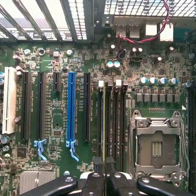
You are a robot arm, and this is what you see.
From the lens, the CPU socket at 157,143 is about 217 millimetres away.
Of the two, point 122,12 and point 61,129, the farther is point 61,129.
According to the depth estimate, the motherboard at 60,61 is 222 millimetres from the camera.
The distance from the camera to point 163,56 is 226 millimetres.
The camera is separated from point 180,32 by 220 millimetres.
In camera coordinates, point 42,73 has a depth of 210 millimetres.
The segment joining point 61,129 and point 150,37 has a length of 167 millimetres.
